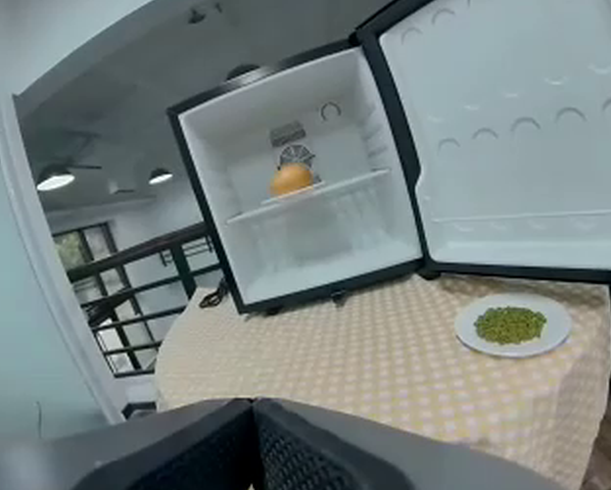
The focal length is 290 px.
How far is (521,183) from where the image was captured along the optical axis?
372mm

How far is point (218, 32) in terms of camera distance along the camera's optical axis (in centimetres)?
279.0

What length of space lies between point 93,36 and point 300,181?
5.042 ft

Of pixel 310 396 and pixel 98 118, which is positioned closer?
pixel 310 396

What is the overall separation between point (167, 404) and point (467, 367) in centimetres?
43.8

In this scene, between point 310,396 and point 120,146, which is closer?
point 310,396

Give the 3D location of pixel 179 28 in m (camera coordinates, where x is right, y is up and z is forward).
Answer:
(-1.173, 2.187, 2.408)

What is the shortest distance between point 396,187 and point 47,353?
1782 millimetres

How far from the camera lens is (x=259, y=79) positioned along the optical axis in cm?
51.8

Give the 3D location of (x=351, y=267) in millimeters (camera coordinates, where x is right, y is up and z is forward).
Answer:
(100, -48, 640)

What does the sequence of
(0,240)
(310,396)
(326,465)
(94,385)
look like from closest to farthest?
(326,465)
(310,396)
(0,240)
(94,385)

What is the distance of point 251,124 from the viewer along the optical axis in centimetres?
71.4

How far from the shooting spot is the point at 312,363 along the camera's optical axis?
0.425m

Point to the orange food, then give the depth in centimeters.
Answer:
(294, 179), 61.9 centimeters

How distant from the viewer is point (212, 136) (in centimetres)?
66.7

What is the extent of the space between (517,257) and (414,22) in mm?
374

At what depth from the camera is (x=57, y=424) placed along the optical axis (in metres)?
1.076

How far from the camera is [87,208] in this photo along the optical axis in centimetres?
365.3
